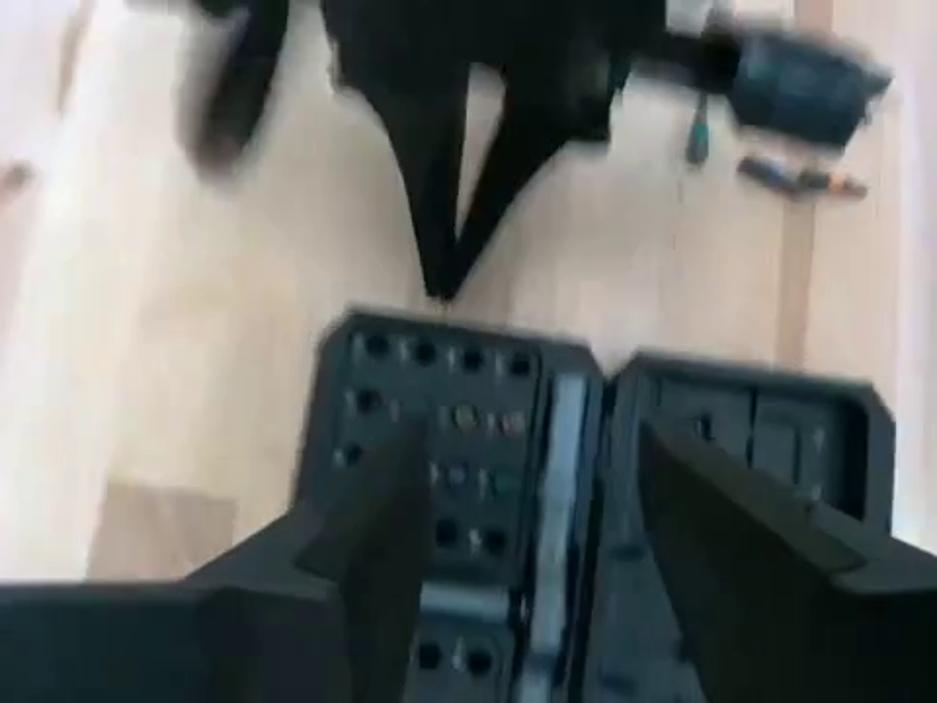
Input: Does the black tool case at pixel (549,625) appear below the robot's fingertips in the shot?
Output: yes
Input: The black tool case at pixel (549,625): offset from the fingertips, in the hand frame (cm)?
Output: right by 1.0 cm; down by 8.4 cm; forward by 4.9 cm
